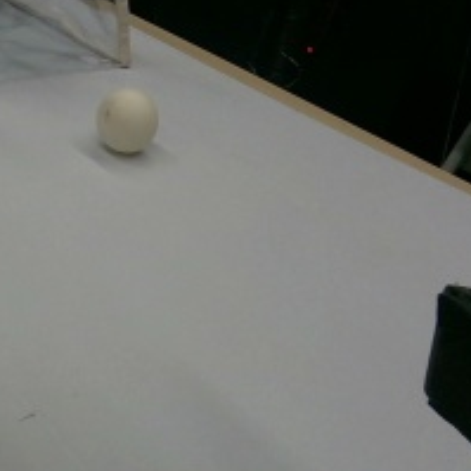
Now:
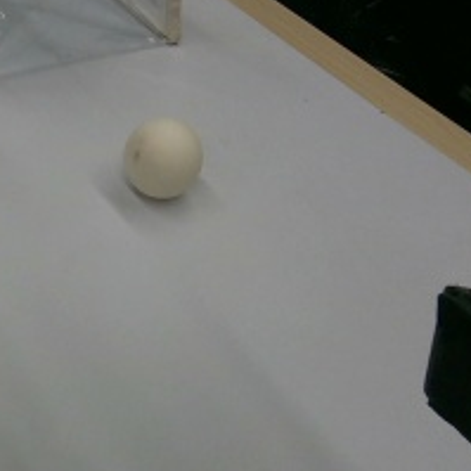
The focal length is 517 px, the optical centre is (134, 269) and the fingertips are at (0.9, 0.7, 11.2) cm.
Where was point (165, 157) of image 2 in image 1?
[130, 114]
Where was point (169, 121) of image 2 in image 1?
[130, 90]
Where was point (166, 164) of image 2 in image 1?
[131, 120]
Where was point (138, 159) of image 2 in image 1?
[108, 116]
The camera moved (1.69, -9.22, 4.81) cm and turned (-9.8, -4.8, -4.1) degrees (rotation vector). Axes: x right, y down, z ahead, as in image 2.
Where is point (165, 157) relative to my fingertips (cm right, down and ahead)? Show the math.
Same point in image 1: (130, 114)
Lens distortion: small
Without the rotation = (130, 114) rotated by (9.8, 4.8, 4.1) degrees = (190, 12)
Shift in y = 12 - 157 = -145 px
Pixels from centre = 12 - 269 = -257 px
Depth = (focal length · move down - pixels from centre · move ahead) / shift = (517 · (-9.22) - (-257) · 4.81) / (-145) = (-4766.74 - (-1236.17)) / (-145) = -3530.57 / (-145) = 24.3 cm
Right of the camera = (x - centre x) · depth / focal length = (165 - 134) · 24.3 / 517 = 1.5 cm
Down from the camera = (y - centre y) · depth / focal length = (157 - 269) · 24.3 / 517 = -5.3 cm
Offset = (right, down, depth) - fingertips = (1.5, -5.3, 24.3) - (0.9, 0.7, 11.2) = (0.6, -6.0, 13.1) cm
Between the fingers? no
